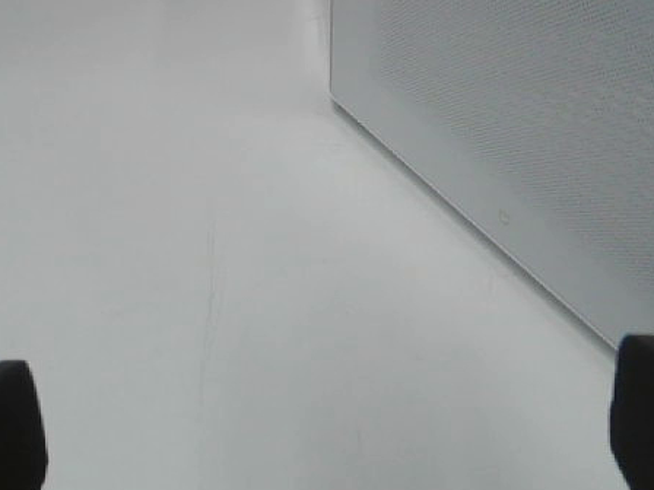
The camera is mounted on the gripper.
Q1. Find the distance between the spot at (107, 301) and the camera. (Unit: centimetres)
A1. 44.6 cm.

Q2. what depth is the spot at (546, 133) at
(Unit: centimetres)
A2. 38.2 cm.

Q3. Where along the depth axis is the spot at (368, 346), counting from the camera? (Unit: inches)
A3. 16.7 in.

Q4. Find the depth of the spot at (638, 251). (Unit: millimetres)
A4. 365 mm.

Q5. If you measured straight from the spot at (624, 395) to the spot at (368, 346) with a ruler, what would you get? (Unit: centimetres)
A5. 30.9 cm.

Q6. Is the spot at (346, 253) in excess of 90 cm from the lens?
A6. Nope.

